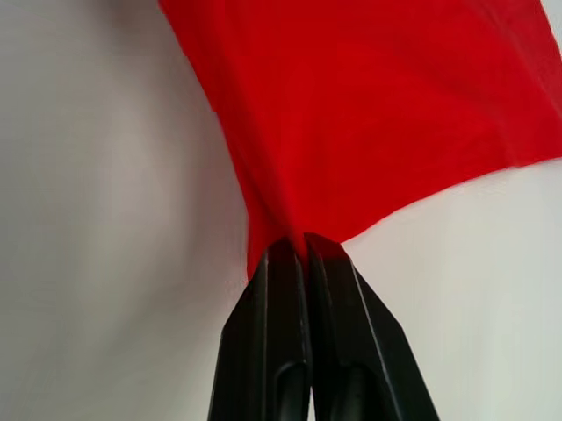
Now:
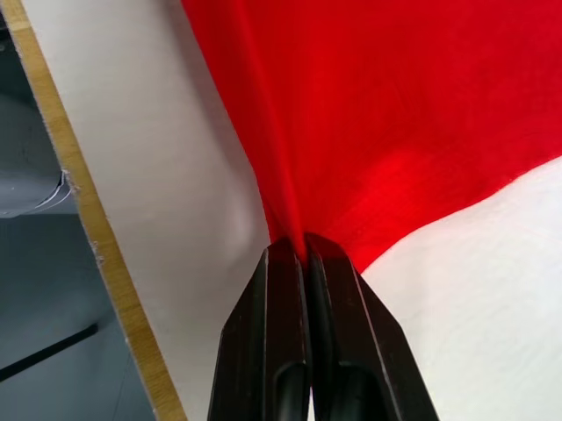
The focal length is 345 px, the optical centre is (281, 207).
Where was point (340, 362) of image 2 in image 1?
on the gripper
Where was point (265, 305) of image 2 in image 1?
on the gripper
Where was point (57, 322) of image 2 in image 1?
out of view
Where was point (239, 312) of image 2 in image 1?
on the gripper
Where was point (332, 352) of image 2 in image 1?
on the gripper
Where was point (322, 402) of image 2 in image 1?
on the gripper
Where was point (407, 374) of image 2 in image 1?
on the gripper
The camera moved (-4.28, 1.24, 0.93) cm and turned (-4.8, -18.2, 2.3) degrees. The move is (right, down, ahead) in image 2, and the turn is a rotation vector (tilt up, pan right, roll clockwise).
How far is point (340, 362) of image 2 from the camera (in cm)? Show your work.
In image 1: it moves with the camera, so can't triangulate
Depth ~ 5.7 cm
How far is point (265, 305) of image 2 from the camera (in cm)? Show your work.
In image 1: it moves with the camera, so can't triangulate
Depth ~ 6.4 cm
